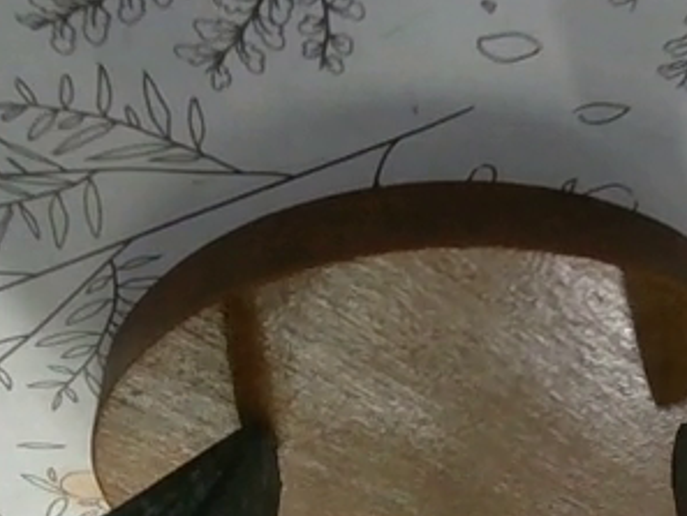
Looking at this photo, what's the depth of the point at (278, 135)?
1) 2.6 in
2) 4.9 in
2)
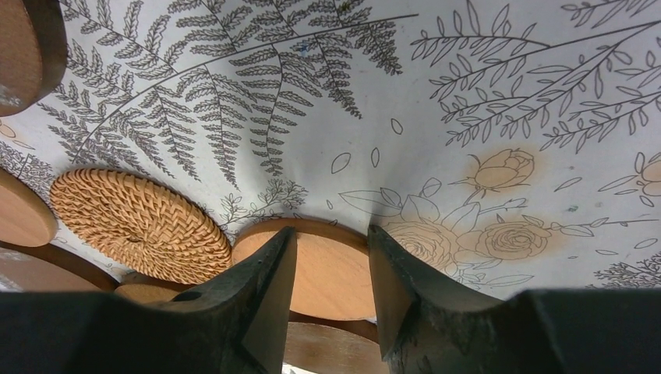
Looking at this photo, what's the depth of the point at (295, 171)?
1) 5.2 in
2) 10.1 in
1)
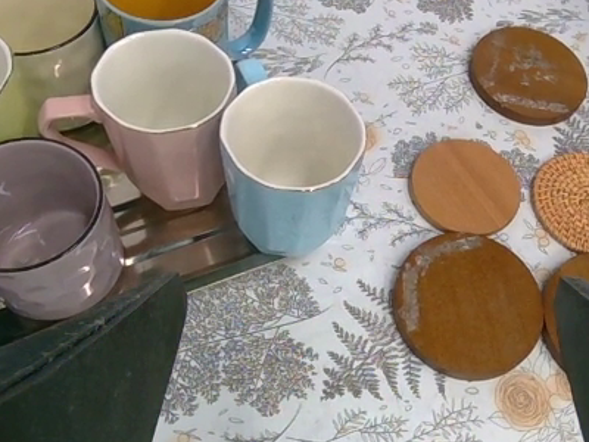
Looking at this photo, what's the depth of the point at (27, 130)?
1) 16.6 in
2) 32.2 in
1)
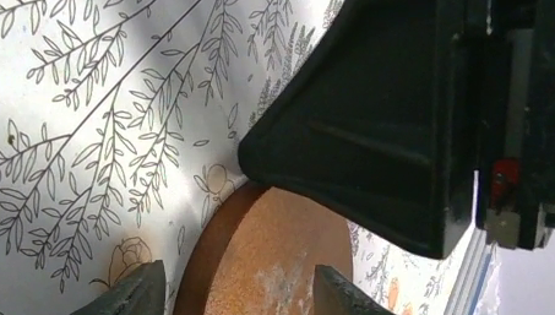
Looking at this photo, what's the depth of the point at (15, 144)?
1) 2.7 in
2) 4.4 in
2)
